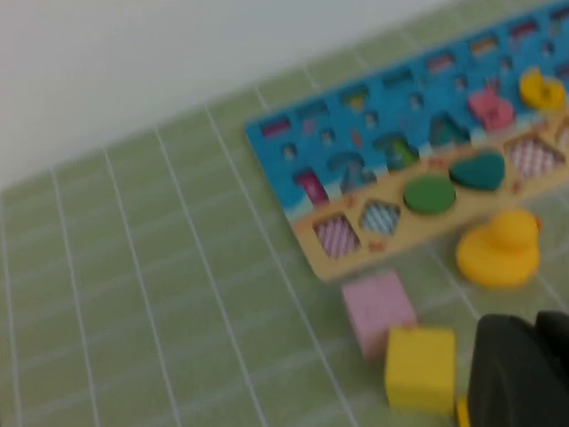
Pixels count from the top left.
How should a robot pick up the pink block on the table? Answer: Grip it gently on two opposite sides and lift it straight up.
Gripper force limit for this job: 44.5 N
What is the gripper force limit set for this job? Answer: The gripper force limit is 44.5 N.
Is the breadth of the thing at x=421, y=364 smaller than 8 cm? Answer: yep
What's the z-distance of the thing at x=421, y=364 from the camera? (Unit: centimetres) Use a full sentence. Answer: The photo places the thing at x=421, y=364 at a depth of 36.0 cm.
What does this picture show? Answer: A slightly blurry view of a green gridded surface with a colourful puzzle board, a yellow duck-like toy, a pink block and a yellow block, with a dark gripper part at the lower right edge.
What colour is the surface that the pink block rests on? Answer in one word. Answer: Green
